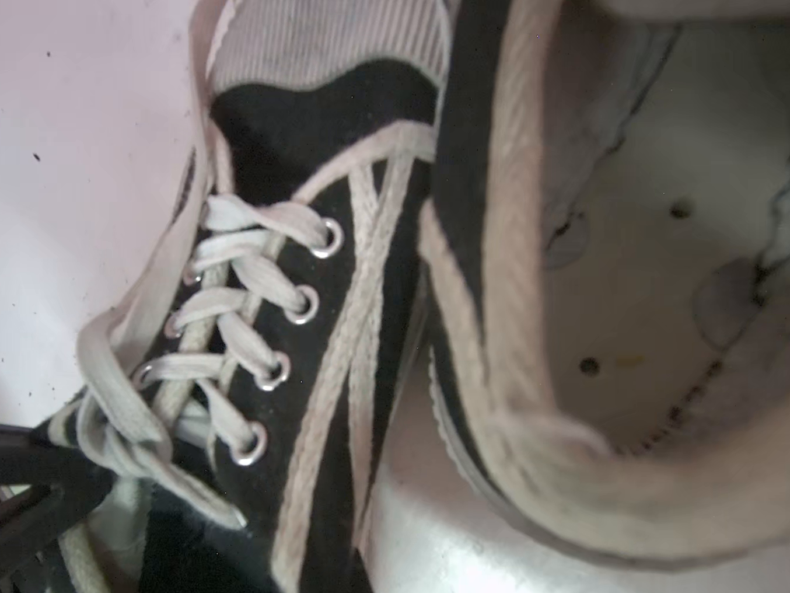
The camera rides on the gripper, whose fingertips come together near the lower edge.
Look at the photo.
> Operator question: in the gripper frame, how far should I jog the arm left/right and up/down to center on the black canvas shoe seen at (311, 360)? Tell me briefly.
Move 0.6 cm to the left and 4.7 cm up.
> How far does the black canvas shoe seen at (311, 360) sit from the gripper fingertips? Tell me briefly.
Distance is 4.9 cm.
